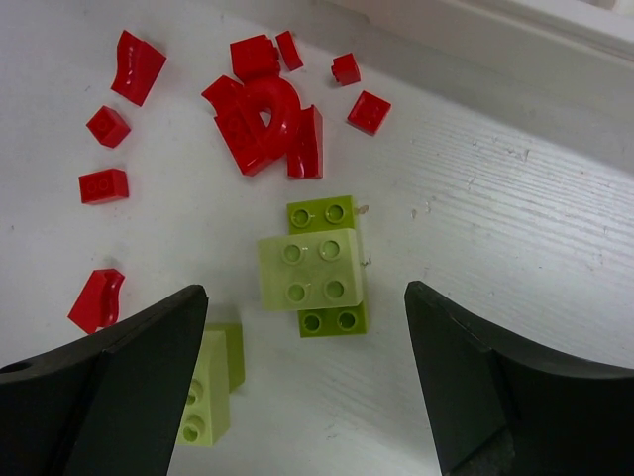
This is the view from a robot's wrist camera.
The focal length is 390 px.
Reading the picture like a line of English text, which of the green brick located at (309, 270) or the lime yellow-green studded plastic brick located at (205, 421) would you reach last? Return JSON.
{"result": "the green brick"}
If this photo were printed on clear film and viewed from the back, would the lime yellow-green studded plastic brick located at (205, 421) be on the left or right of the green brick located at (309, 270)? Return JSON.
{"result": "right"}
